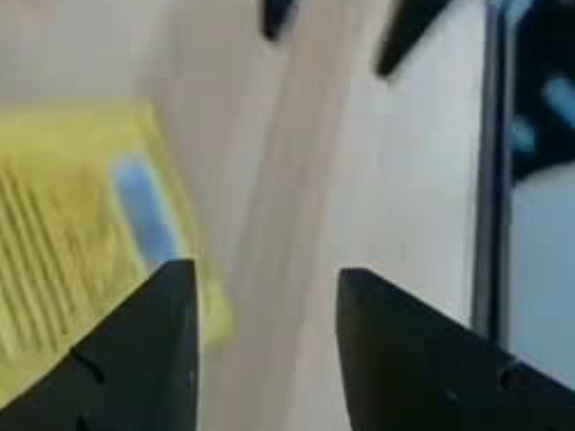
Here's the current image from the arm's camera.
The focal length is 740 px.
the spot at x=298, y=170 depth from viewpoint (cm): 23.0
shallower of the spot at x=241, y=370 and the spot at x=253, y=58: spot at x=241, y=370
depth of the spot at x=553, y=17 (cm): 47.1
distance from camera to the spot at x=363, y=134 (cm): 25.9
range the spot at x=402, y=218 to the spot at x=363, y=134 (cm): 3.2
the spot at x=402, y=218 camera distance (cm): 25.8
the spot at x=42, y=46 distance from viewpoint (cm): 17.8
